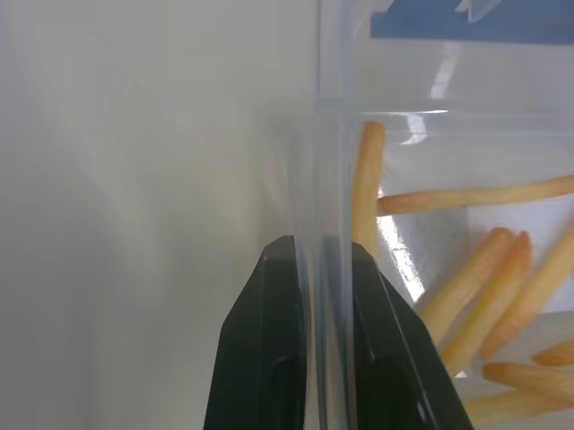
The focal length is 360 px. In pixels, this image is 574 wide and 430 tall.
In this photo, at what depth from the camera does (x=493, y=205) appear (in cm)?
14.0

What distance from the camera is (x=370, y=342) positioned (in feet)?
0.205

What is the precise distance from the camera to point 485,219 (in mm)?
139

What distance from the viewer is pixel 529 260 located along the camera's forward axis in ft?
0.438

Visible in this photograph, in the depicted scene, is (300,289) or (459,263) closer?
(300,289)

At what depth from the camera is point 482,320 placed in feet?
0.413

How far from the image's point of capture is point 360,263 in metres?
0.079

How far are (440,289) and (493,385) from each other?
0.036 meters

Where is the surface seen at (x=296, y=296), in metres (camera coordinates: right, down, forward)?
(0.002, 0.016, 0.069)

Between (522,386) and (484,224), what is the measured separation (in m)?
0.059

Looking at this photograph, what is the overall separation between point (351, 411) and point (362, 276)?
0.087ft

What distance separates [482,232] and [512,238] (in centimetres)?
1.2

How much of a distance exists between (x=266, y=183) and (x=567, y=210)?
4.80 inches

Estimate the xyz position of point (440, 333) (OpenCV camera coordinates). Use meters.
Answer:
(0.054, 0.041, 0.123)

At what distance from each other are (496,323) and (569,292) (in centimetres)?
3.3

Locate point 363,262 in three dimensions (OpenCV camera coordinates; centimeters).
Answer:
(1.7, 1.0, 8.0)

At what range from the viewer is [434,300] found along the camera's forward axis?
12.8 cm

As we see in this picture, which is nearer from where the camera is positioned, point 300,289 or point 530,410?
point 300,289

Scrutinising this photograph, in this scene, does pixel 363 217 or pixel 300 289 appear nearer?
pixel 300 289

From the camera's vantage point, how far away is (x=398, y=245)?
0.132 m

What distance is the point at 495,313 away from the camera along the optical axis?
0.127 metres
